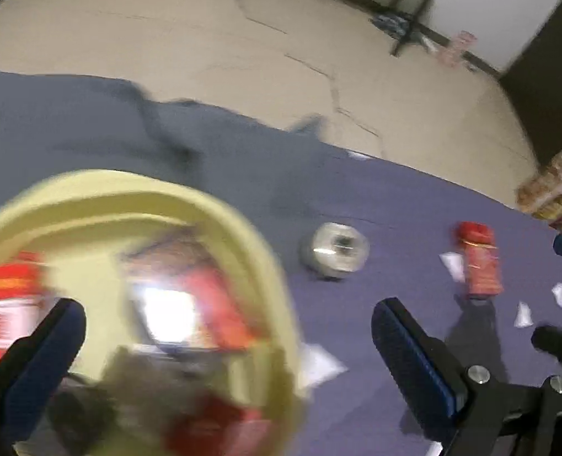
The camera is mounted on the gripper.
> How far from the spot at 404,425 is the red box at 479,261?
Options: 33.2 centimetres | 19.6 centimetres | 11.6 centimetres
19.6 centimetres
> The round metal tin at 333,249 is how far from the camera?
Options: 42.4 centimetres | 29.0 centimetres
29.0 centimetres
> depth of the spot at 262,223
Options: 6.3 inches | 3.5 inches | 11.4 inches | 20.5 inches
11.4 inches
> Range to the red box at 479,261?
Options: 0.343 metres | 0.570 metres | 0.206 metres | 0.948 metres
0.343 metres
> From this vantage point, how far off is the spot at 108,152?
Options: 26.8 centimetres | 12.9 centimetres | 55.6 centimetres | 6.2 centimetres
26.8 centimetres
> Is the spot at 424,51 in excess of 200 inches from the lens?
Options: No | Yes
No
